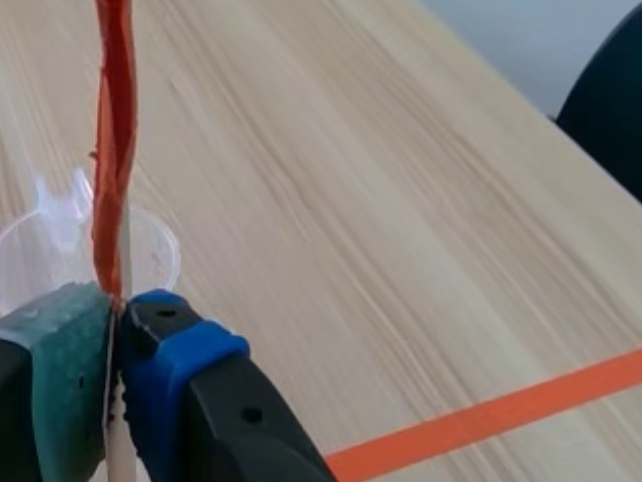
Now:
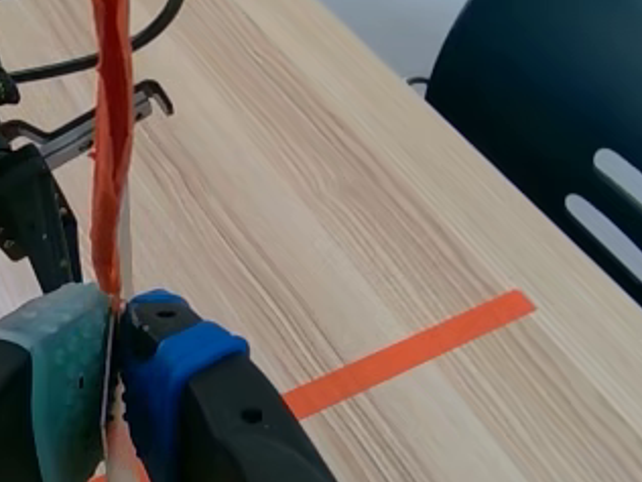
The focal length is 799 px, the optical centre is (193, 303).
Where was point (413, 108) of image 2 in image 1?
[552, 141]
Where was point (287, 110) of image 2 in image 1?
[413, 131]
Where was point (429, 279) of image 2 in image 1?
[572, 319]
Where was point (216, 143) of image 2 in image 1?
[335, 158]
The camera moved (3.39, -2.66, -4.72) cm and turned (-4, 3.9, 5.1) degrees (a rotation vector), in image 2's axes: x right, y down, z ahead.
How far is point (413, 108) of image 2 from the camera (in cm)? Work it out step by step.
Same point in image 1: (552, 141)
Lens distortion: small
Without the rotation = (552, 141) rotated by (4, -3.9, -5.1) degrees = (476, 58)
Shift in x = 476 - 413 = 63 px
Pixels from centre = 476 - 193 = 283 px
Depth = (focal length · move right - pixels from centre · move ahead) / shift = (799 · 3.39 - 283 · (-4.72)) / 63 = (2708.61 - (-1335.76)) / 63 = 4044.37 / 63 = 64.2 cm
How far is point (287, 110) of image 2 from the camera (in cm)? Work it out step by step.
Same point in image 1: (413, 131)
Lens distortion: small
Without the rotation = (413, 131) rotated by (4, -3.9, -5.1) degrees = (340, 58)
Shift in x = 340 - 287 = 53 px
Pixels from centre = 340 - 193 = 147 px
Depth = (focal length · move right - pixels from centre · move ahead) / shift = (799 · 3.39 - 147 · (-4.72)) / 53 = (2708.61 - (-693.84)) / 53 = 3402.45 / 53 = 64.2 cm
